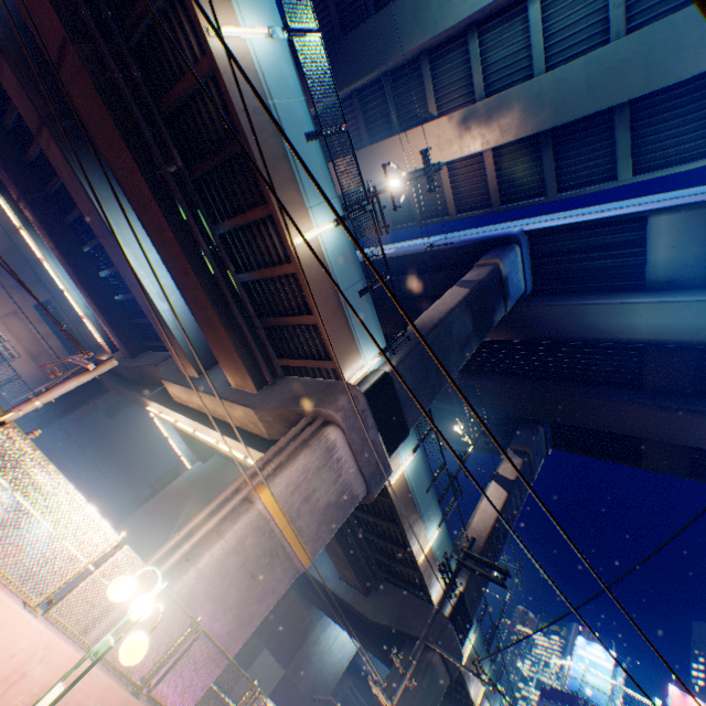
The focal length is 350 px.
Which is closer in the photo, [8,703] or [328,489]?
[8,703]

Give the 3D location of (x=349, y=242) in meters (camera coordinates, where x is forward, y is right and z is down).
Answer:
(11.95, -0.13, -3.75)

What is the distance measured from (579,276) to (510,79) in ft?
36.8

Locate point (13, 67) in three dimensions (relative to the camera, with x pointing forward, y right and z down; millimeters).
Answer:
(12211, -11734, -9864)

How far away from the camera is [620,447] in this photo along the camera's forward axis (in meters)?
25.3

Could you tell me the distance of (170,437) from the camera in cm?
3338

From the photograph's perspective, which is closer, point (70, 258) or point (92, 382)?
point (70, 258)

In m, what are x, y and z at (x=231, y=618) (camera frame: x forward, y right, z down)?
(8.88, -3.06, 6.67)

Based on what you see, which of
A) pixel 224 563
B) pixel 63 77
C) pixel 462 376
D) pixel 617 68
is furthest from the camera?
pixel 462 376

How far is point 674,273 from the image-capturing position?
1795cm

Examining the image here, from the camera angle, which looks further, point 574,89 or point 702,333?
point 702,333

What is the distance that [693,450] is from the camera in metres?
22.2

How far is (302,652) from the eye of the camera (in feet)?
77.3

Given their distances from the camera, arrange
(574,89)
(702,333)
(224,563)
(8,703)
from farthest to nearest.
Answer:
(702,333)
(574,89)
(224,563)
(8,703)

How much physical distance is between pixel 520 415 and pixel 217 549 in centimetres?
2456

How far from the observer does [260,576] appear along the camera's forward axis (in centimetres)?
944

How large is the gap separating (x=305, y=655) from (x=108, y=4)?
33188 millimetres

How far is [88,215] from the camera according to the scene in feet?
50.1

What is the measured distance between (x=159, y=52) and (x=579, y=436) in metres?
31.9

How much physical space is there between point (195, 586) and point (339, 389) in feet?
20.9

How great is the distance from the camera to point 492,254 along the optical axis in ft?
67.8

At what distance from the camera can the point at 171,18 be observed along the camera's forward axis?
8836mm

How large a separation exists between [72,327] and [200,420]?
3399 centimetres
